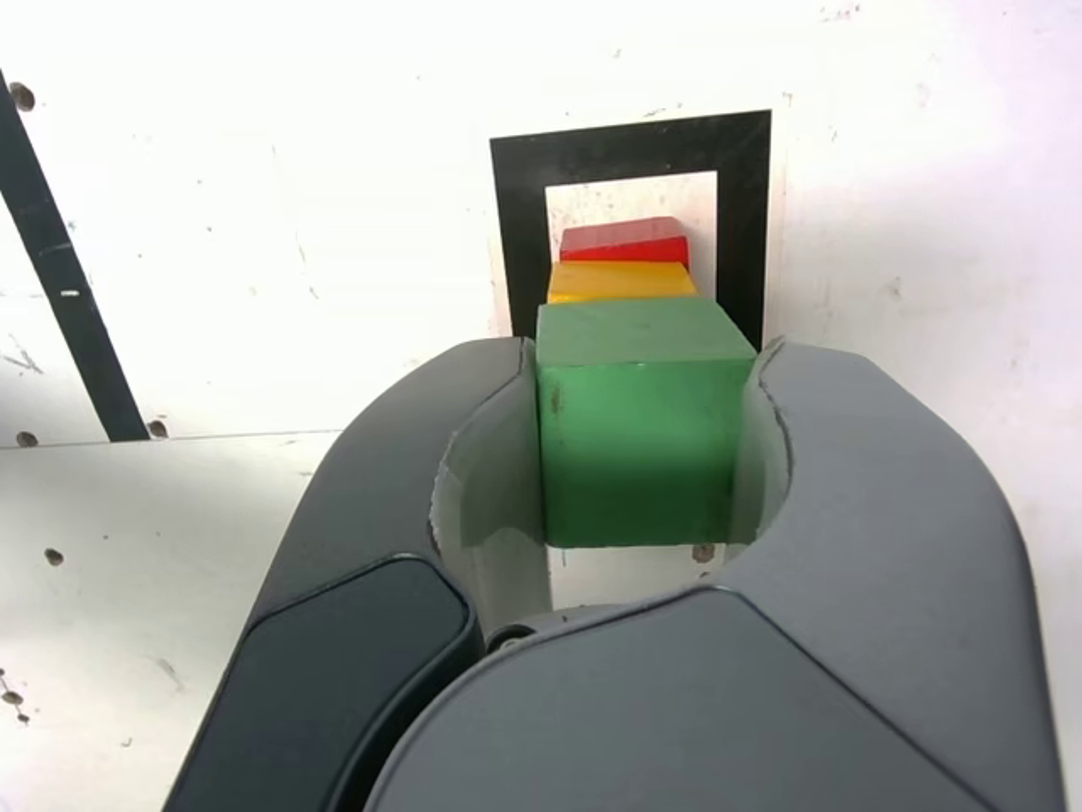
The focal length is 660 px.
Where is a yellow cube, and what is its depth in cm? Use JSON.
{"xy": [577, 279], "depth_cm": 18.6}
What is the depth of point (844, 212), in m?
0.236
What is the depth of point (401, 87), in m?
0.228
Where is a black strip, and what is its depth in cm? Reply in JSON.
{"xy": [107, 396], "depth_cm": 28.7}
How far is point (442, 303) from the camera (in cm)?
26.0
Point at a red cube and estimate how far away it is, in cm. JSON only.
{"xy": [655, 237], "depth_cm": 21.1}
